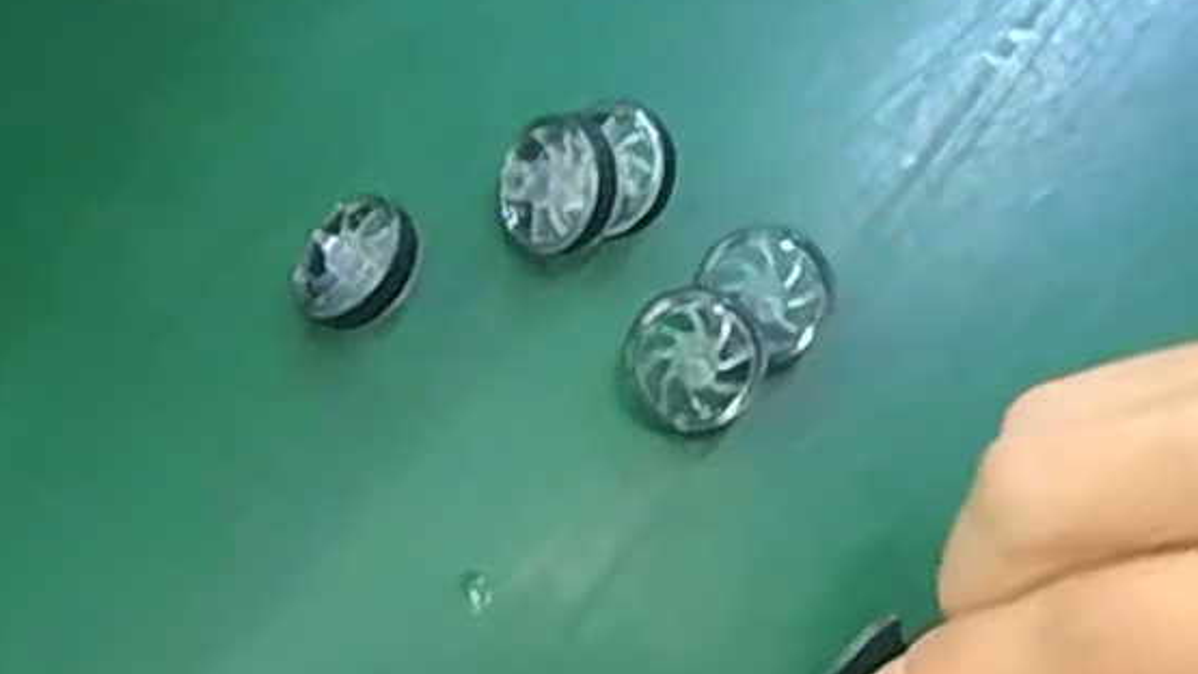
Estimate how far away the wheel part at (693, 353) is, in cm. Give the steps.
Opposite edges: (690, 285), (690, 439)
True size ~ 2.9 cm
Apparent size = 439 - 285 = 154 px
Focal length ~ 1360 px
Depth = focal length * true size / apparent size = 1360 * 2.9 / 154 = 25.6 cm
